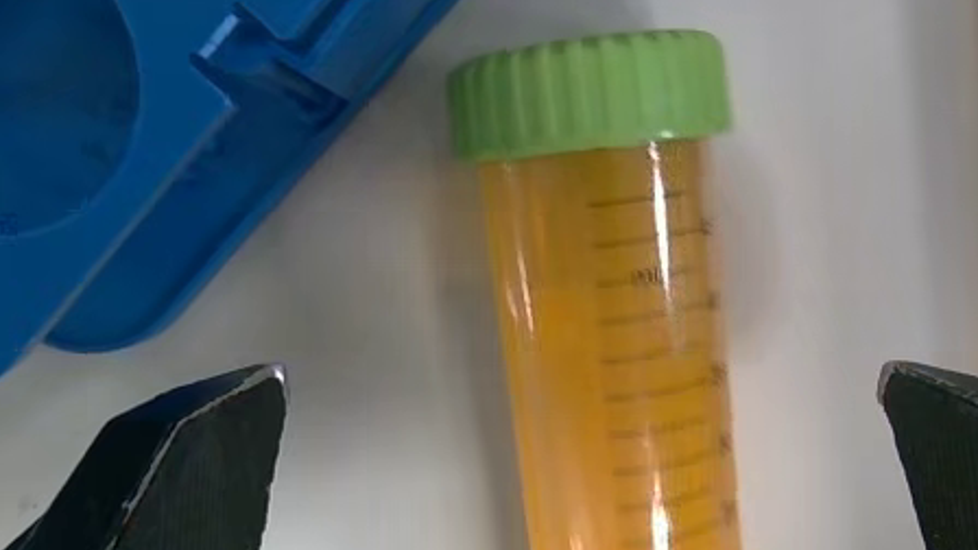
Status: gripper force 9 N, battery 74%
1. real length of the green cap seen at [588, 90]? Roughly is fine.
close to 3 centimeters
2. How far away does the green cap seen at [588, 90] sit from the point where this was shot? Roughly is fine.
About 10 centimeters from the camera.
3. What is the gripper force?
9 N
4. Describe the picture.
A graduated tube with a ridged green cap and amber contents lies on a whitish surface between two dark gripper fingers, with a blue plastic item at the upper left.
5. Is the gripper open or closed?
It is open.
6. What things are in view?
A capped tube of orange-yellow liquid, a blue plastic object and two dark gripper fingers on a pale surface.
